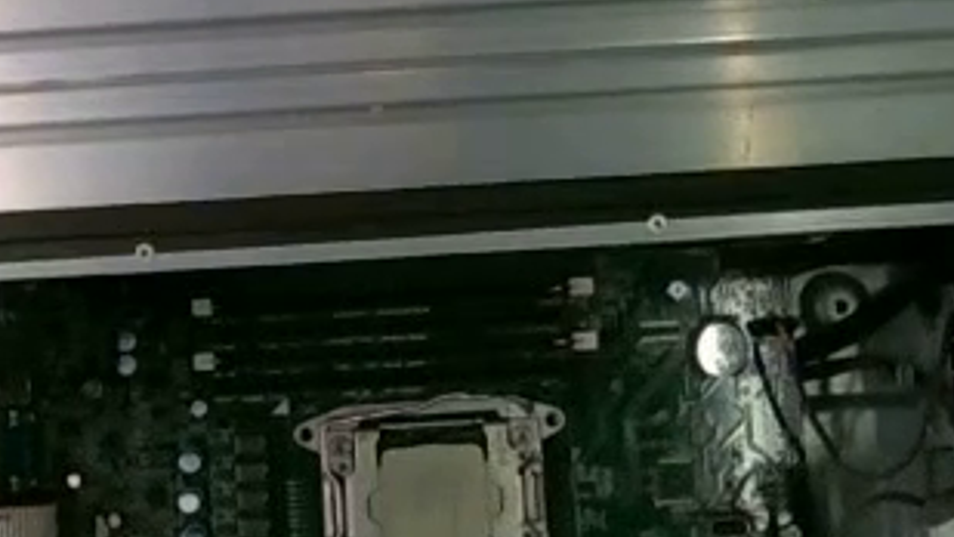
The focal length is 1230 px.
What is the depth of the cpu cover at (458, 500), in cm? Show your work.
True size ≈ 8.4 cm
Opposite edges: (321, 507), (543, 496)
Size in the image = √((543 − 321)² + (507 − 496)²) = 222 px
Distance from the camera = focal length × true size ÷ size in the image = 1230 × 8.4 ÷ 222 = 46.5 cm
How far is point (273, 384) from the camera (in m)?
0.47
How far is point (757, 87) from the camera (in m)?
0.51
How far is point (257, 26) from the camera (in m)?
0.52
